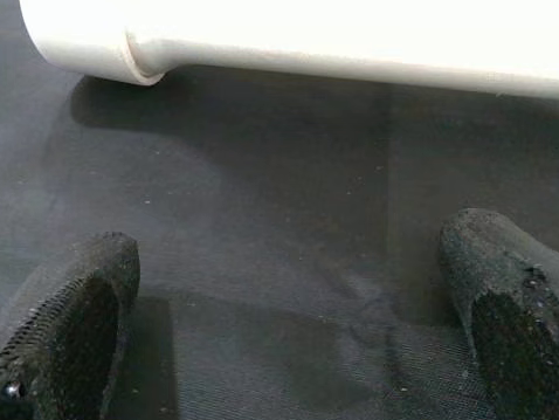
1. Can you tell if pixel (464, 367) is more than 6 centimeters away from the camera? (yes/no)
Yes
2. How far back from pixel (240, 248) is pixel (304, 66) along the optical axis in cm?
2.5
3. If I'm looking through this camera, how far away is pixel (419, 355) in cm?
10.3
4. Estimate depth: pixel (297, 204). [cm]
13.6
